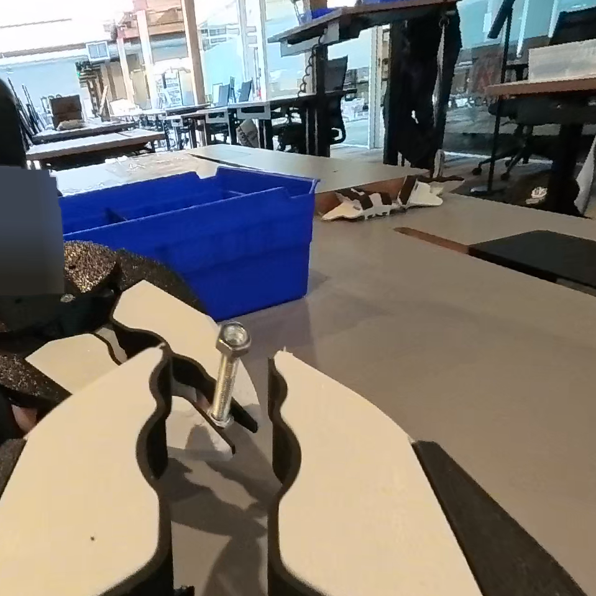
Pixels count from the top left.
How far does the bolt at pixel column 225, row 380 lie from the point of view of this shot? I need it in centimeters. 15.6 centimeters
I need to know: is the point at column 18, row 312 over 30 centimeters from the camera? no
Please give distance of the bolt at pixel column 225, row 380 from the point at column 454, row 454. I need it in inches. 6.3 inches
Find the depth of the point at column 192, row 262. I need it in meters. 0.412 meters
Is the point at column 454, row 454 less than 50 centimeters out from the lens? yes
